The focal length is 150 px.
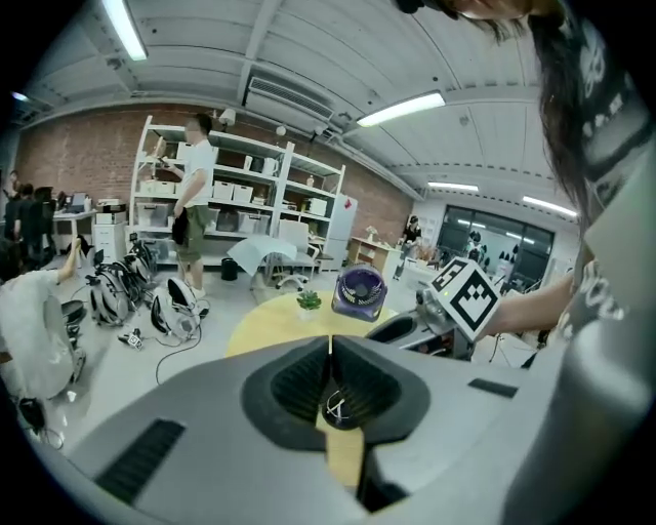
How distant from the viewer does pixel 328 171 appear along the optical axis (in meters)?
2.442

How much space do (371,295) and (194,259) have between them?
155.5 centimetres

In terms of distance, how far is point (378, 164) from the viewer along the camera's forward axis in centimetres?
302.1

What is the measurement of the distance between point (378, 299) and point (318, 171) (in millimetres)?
2724

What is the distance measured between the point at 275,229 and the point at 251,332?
78.68 inches

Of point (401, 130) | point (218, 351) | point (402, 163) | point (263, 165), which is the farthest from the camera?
point (402, 163)

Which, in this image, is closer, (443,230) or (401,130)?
(401,130)

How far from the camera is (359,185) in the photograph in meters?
3.434

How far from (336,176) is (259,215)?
1919mm

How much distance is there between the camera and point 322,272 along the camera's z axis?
2.905 metres

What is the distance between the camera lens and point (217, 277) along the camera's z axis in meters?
1.811

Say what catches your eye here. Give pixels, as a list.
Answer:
- glasses (335, 408)

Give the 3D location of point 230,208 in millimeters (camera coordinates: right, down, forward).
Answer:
(-1460, -770, 2005)

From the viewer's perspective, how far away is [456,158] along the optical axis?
2.140 m

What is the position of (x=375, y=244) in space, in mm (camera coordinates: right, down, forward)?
(963, -327, 3078)

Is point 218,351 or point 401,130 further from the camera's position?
point 401,130

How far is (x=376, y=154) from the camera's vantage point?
323.8 centimetres

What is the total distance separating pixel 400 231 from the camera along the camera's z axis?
16.166ft
